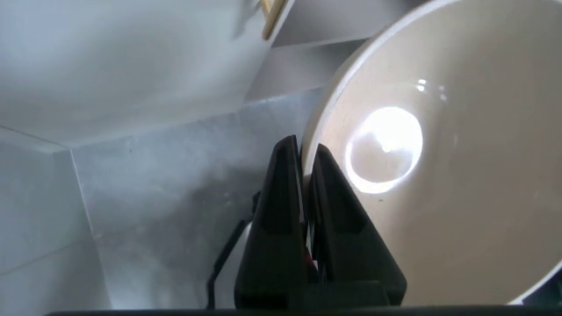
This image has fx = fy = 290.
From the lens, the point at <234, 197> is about 83 cm away.
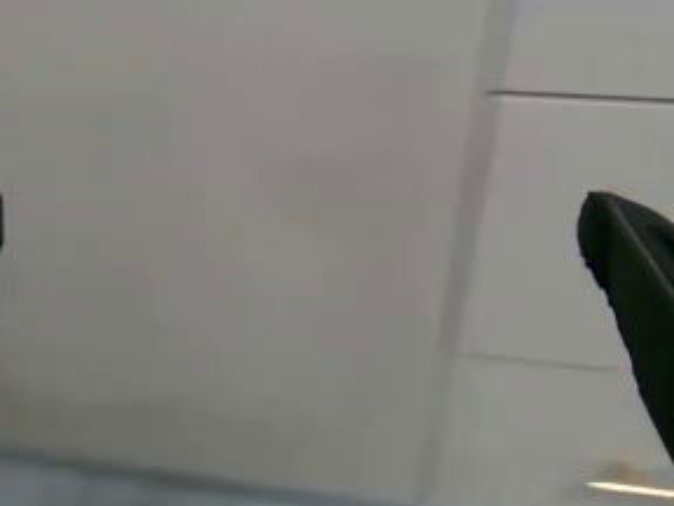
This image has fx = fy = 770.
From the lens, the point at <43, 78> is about 43 cm away.
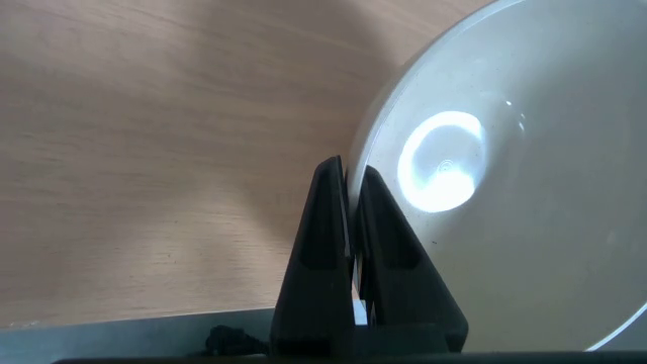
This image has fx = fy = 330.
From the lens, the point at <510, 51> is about 16 cm away.
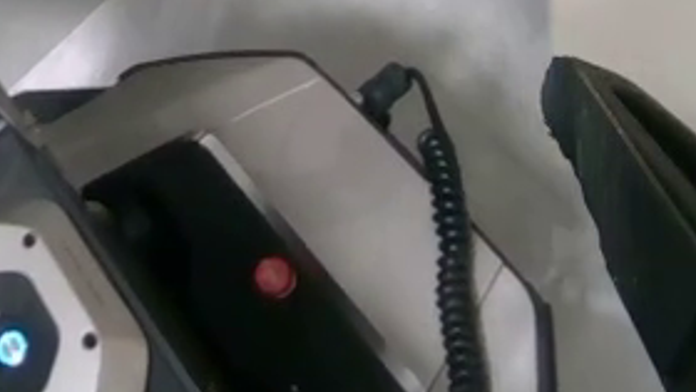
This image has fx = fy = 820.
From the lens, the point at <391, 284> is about 60 cm away.
